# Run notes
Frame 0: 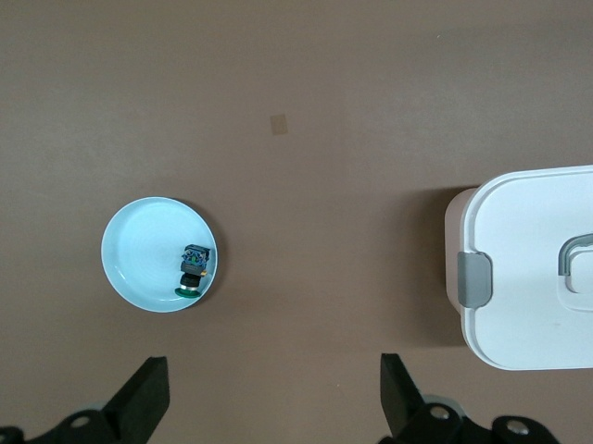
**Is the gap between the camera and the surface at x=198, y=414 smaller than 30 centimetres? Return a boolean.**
False

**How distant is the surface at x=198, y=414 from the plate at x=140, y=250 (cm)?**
30.0

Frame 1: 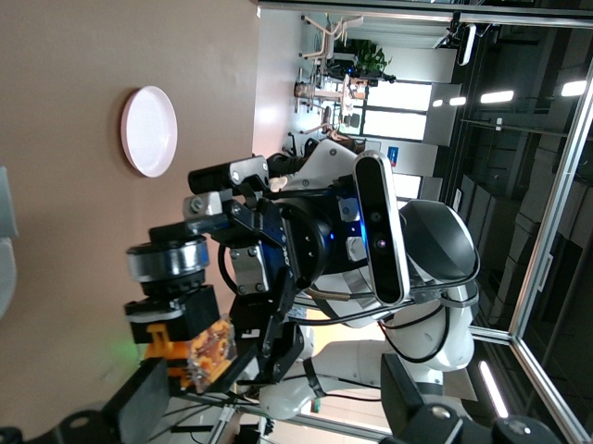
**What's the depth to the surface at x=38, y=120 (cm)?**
51.3

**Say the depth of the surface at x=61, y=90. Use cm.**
54.5

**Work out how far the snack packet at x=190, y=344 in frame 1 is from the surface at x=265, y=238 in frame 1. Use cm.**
8.6

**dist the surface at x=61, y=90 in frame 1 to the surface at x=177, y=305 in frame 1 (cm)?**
57.5

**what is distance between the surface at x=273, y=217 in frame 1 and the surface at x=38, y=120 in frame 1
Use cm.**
49.1

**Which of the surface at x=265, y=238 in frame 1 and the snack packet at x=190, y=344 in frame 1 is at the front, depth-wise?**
snack packet at x=190, y=344 in frame 1

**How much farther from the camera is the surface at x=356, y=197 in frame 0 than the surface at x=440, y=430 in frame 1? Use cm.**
45.7

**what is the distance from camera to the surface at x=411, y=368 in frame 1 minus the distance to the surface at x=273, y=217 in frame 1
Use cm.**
43.3

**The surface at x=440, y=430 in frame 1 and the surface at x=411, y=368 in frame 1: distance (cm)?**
61.1

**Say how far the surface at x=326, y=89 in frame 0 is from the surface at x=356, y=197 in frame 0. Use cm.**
16.8

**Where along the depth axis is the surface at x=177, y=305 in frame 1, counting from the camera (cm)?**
12.9

